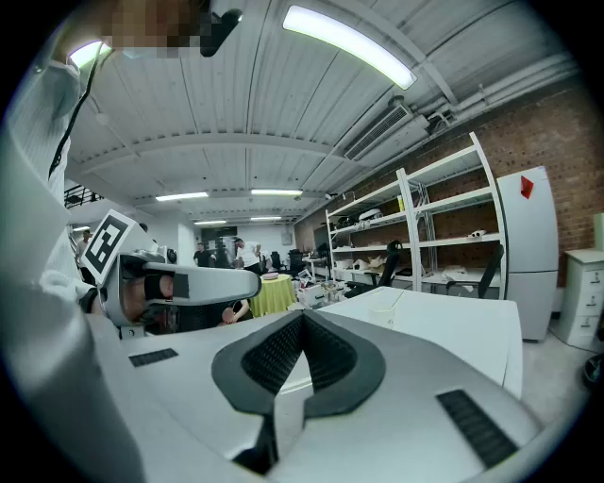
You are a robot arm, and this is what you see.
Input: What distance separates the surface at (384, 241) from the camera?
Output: 2.6 m
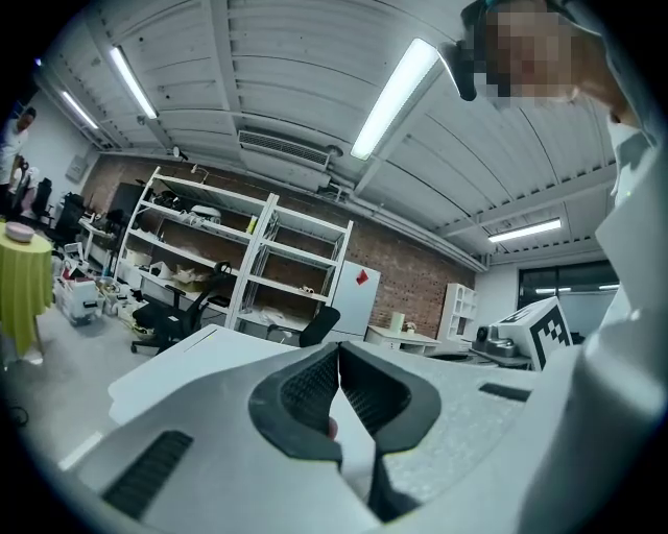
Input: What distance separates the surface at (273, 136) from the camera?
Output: 1.7 m
